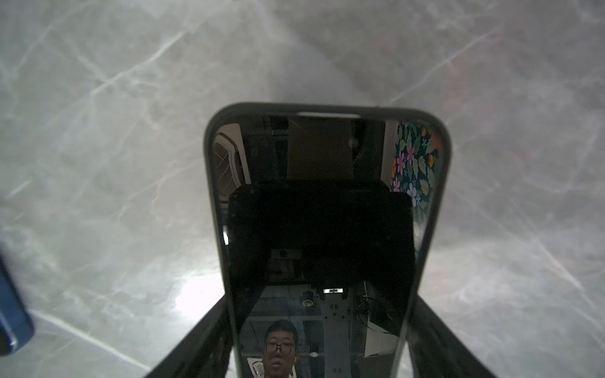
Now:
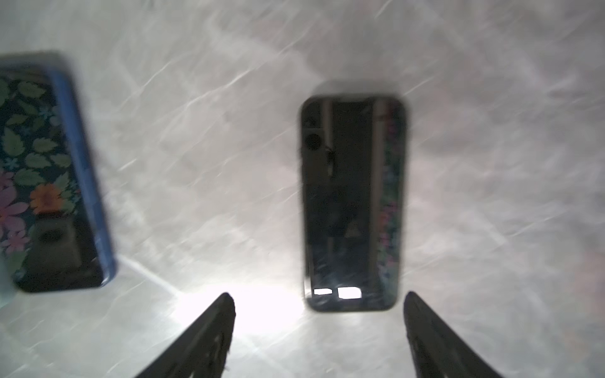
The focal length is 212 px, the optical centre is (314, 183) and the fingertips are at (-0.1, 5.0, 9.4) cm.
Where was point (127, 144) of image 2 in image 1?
[11, 158]
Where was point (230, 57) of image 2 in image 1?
[148, 13]
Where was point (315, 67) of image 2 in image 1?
[291, 22]
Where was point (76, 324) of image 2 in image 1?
out of view
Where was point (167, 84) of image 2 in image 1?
[53, 62]
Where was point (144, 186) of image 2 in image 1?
[49, 219]
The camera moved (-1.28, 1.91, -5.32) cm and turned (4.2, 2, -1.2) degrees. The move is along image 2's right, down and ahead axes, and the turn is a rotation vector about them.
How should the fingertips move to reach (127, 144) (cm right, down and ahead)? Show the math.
In image 1: (11, 158)
Lens distortion: small
With the camera's turn undone = (11, 158) rotated by (-4.2, -2, 1.2) degrees = (-10, 166)
Parallax in x = -10 − 127 = -137 px
Pixels from centre = -10 − 314 = -324 px
Depth = (focal length × move right − pixels from centre × move ahead) / parallax = (212 × (-1.28) − (-324) × (-5.32)) / (-137) = (-271.36 − 1723.68) / (-137) = -1995.04 / (-137) = 14.6 cm
Right of the camera ≈ -13.0 cm
Down from the camera ≈ -2.5 cm
Offset = (right, down, depth) − fingertips = (-13.0, -2.5, 14.6) − (-0.1, 5.0, 9.4) = (-12.9, -7.5, 5.2) cm
Between the fingers? no
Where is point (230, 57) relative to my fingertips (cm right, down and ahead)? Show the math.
In image 1: (148, 13)
Lens distortion: small
With the camera's turn undone = (148, 13) rotated by (-4.2, -2, 1.2) degrees = (149, 30)
Parallax in x = 149 − 230 = -81 px
Pixels from centre = 149 − 314 = -165 px
Depth = (focal length × move right − pixels from centre × move ahead) / parallax = (212 × (-1.28) − (-165) × (-5.32)) / (-81) = (-271.36 − 877.8) / (-81) = -1149.16 / (-81) = 14.2 cm
Right of the camera ≈ -5.7 cm
Down from the camera ≈ -7.9 cm
Offset = (right, down, depth) − fingertips = (-5.7, -7.9, 14.2) − (-0.1, 5.0, 9.4) = (-5.6, -12.9, 4.8) cm
Between the fingers? no
